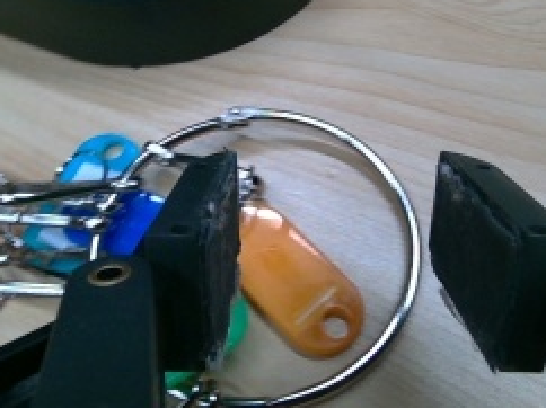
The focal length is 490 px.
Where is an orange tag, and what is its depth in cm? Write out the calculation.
Pixel: (298, 291)
Edge pixels: (260, 311), (319, 252)
Apparent size = √((319 - 260)² + (311 - 252)²) = 83 px
True size ≈ 2.2 cm
Distance from the camera = focal length × true size / apparent size = 490 × 2.2 / 83 = 13.0 cm
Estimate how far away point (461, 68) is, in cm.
17.0
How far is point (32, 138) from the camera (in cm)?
16.2
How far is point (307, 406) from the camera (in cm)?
11.5
